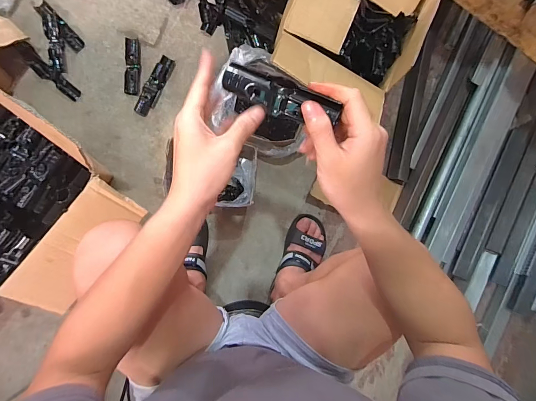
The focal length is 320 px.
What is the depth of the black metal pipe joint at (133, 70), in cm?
77.2
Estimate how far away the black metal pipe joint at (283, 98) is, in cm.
33.3
